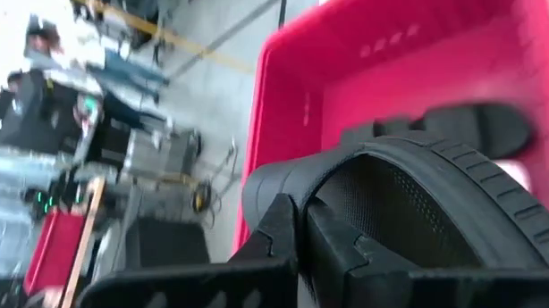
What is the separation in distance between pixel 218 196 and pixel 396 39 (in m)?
2.042

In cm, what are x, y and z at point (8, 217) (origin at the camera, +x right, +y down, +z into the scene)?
(-233.1, 55.7, 250.9)

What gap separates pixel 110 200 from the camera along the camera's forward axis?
86.04 inches

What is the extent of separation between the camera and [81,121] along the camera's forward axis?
2217 mm

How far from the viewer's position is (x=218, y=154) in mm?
2579

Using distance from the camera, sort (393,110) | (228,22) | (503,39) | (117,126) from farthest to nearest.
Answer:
(228,22) → (117,126) → (393,110) → (503,39)

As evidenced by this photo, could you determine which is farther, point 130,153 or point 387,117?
point 130,153

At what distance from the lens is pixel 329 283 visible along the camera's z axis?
7.2 centimetres

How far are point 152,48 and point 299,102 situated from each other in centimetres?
491.2

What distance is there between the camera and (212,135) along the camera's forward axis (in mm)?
2769

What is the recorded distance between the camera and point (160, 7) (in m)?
4.788

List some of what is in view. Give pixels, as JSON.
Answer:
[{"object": "black slide", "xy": [416, 202]}]

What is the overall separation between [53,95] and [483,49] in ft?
8.433

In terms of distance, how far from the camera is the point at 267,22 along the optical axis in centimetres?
266.6

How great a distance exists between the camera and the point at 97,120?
7.431 feet

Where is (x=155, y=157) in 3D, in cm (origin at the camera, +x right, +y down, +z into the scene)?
(-113.1, 3.5, 273.5)

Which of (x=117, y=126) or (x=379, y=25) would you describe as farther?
(x=117, y=126)

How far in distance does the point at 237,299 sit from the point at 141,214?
2.495m
